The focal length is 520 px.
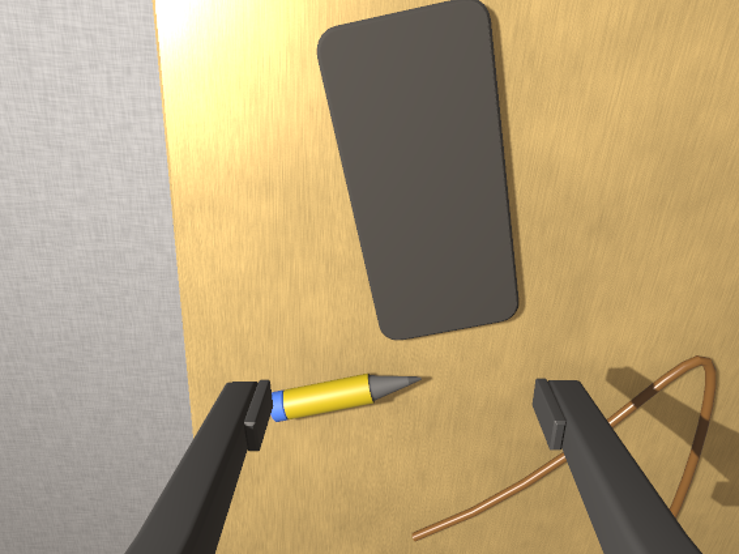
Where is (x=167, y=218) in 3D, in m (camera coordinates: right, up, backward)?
(-0.398, 0.115, -1.046)

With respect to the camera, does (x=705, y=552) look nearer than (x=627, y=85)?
No

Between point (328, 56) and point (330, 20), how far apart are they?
17mm

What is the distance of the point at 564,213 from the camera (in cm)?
26.9

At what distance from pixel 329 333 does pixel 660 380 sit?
0.199m

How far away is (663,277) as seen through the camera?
0.929ft

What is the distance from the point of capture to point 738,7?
231 millimetres

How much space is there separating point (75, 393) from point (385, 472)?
3.676ft

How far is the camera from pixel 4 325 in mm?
1143

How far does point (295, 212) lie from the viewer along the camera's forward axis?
26.9cm

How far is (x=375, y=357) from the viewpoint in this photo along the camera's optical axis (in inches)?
11.96

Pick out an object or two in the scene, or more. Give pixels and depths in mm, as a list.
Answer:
- marker (334,395): 295 mm
- phone (424,165): 251 mm

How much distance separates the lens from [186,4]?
0.762 ft

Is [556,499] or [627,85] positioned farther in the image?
[556,499]

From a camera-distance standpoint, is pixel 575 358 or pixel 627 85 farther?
pixel 575 358

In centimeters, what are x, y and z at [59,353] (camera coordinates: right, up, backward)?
(-68.5, -16.9, -117.0)

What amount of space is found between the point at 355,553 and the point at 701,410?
0.819 feet

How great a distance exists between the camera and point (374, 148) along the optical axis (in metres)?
0.248
